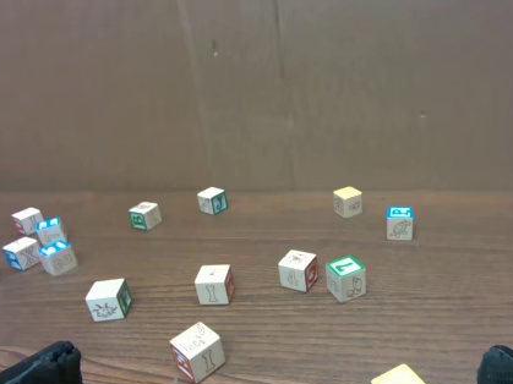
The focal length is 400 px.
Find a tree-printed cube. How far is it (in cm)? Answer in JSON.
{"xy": [347, 280], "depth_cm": 38.8}
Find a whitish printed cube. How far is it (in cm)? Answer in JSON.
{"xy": [197, 349], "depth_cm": 31.8}
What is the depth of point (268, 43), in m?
0.568
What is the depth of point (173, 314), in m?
0.404
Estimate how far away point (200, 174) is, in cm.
69.8
